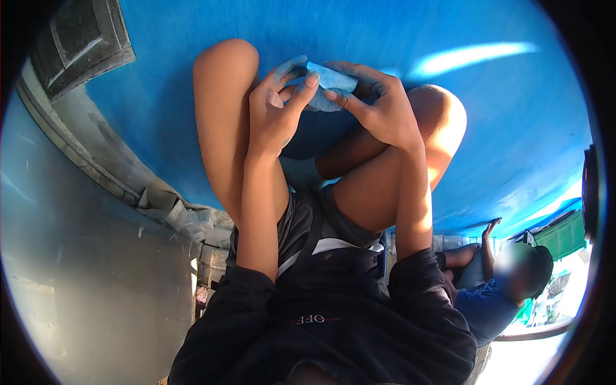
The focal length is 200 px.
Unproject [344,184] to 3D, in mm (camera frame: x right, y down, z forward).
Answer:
(99, -21, 408)

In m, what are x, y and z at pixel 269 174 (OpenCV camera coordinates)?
(-0.039, -0.029, 0.276)

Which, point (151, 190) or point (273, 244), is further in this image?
point (151, 190)

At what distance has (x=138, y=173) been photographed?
0.781 metres

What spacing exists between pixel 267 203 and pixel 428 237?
0.933 ft

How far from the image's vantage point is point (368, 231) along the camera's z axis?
0.393 metres

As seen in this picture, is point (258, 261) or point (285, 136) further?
point (258, 261)

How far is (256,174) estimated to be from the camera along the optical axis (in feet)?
0.844

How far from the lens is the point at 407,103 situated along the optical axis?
0.191 m

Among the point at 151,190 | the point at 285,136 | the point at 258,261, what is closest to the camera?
the point at 285,136

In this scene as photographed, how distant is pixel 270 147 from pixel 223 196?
135mm

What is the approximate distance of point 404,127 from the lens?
0.201m

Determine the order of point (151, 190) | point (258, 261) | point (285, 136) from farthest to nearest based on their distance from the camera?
1. point (151, 190)
2. point (258, 261)
3. point (285, 136)

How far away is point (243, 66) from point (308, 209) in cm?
30.0

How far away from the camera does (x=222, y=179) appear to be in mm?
291

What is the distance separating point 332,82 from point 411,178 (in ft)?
0.545

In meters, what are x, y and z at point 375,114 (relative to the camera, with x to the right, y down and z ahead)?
(0.091, -0.093, 0.203)

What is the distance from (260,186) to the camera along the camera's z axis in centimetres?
27.0

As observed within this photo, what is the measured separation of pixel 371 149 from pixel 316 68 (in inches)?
8.31

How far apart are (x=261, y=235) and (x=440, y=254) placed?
122.3cm

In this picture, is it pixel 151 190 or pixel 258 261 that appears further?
pixel 151 190

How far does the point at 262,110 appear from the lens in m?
0.221

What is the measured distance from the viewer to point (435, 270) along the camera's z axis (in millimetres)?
262
